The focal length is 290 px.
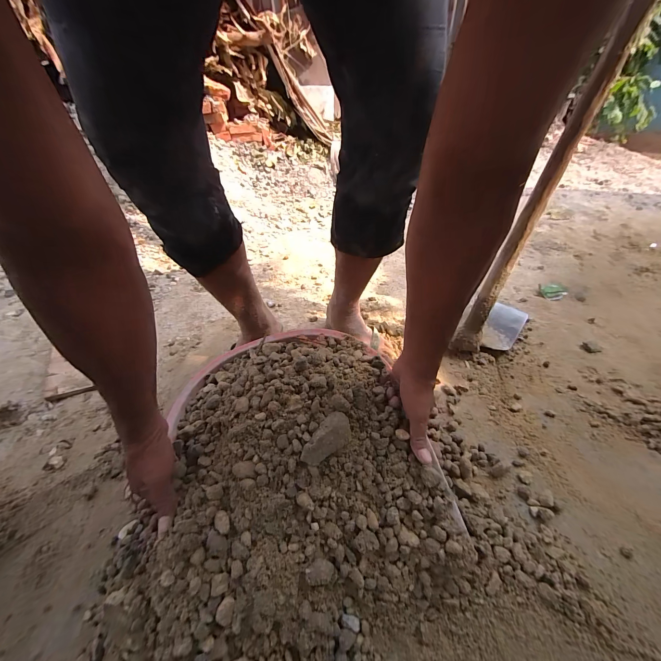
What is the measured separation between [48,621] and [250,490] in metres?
0.325

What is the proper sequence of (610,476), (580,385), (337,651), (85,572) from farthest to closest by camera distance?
1. (580,385)
2. (610,476)
3. (85,572)
4. (337,651)

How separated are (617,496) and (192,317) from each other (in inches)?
37.67

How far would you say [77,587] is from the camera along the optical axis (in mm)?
410

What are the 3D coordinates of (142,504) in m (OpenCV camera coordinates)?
(-0.309, 0.286, 0.478)

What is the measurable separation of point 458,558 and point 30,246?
54.5 cm

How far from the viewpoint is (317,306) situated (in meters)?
0.855

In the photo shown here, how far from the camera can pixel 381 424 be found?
43.5cm

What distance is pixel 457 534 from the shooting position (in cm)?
36.1

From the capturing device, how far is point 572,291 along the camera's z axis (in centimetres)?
93.9

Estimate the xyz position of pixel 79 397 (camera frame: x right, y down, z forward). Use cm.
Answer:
(-53.6, 14.3, 62.1)

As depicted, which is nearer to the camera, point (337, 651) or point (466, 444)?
point (337, 651)

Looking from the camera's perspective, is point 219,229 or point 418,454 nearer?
point 418,454

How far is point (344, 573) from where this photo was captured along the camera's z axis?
0.368 metres

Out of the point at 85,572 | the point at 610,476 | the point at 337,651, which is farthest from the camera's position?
the point at 610,476

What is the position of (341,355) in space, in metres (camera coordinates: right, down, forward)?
(0.019, 0.044, 0.518)

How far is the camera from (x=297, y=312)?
0.832 meters

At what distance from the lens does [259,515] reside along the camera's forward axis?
372 mm

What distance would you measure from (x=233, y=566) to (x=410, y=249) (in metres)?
0.430

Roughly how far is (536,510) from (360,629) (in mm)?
294

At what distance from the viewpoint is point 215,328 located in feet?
2.612

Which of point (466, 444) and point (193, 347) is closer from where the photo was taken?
point (466, 444)

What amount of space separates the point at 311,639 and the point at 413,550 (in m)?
0.152
